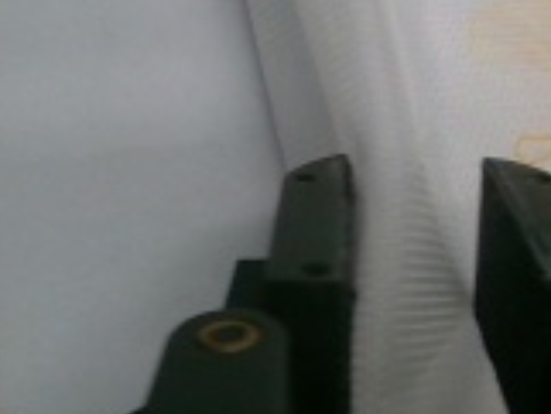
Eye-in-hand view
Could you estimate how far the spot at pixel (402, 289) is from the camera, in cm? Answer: It's about 10.0 cm away.
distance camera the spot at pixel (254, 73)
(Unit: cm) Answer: It's roughly 12.1 cm from the lens.
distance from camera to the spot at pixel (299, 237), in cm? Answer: Depth: 8.3 cm.
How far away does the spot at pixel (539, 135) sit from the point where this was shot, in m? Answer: I'd say 0.123 m.
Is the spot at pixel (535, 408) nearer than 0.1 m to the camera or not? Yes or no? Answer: Yes
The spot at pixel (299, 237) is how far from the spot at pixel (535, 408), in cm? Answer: Best guess: 3.1 cm.
